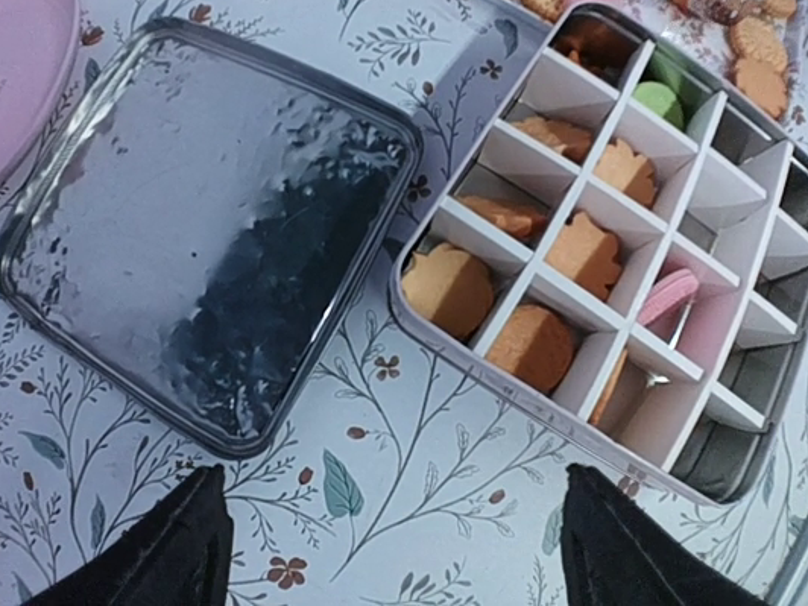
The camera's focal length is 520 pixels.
Query: If the lid at x=192, y=240 is dragged toward the pink cookie at x=675, y=290, which side of the lid at x=192, y=240 trails, right or left?
Result: left
Query: Always grabbing the leftmost remaining item in view, which of the pink cookie at x=675, y=290 or the lid at x=192, y=240 gets picked second?
Result: the pink cookie
